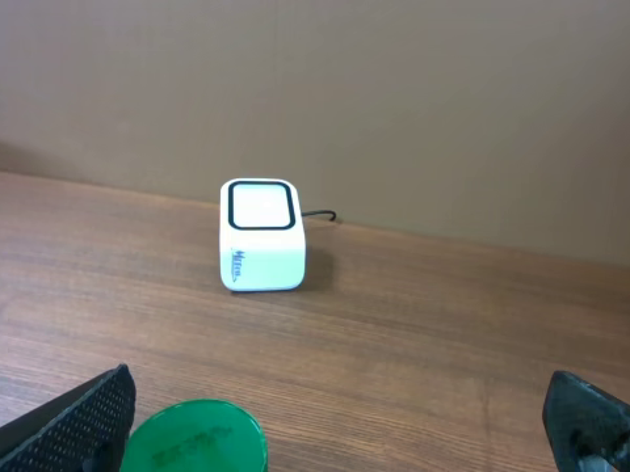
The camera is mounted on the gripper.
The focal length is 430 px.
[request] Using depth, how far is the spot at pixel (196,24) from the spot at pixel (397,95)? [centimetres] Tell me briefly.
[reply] 28.3 cm or so.
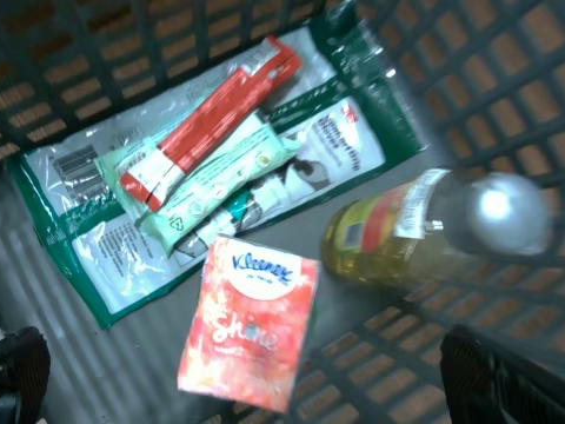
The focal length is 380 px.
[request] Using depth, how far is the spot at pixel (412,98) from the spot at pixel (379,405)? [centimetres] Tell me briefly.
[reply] 23.3 cm or so.
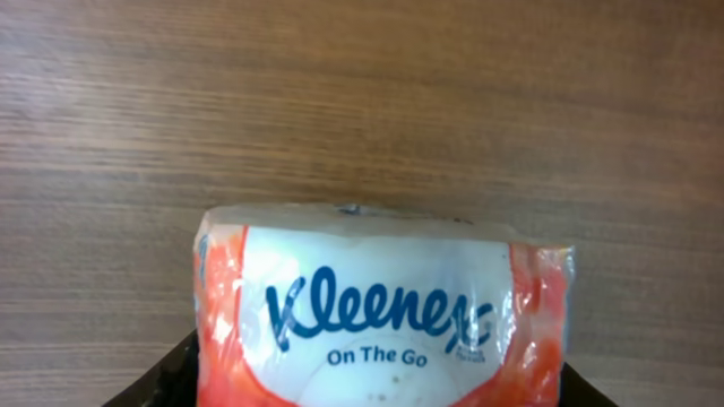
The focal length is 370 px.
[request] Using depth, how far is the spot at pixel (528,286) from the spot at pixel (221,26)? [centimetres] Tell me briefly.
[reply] 17.4 cm or so.
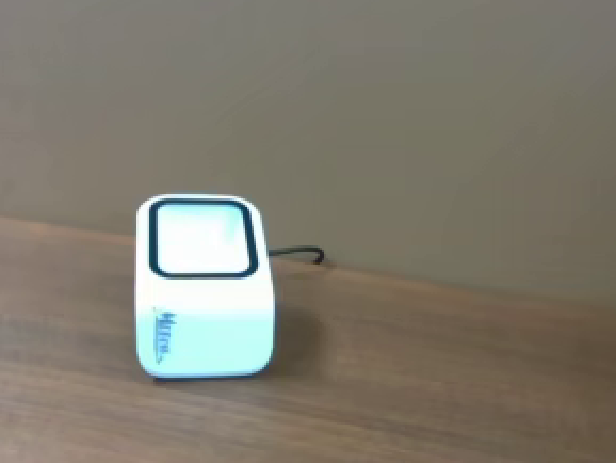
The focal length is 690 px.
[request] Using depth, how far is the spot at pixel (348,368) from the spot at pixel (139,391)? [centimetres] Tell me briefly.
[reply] 14.2 cm or so.
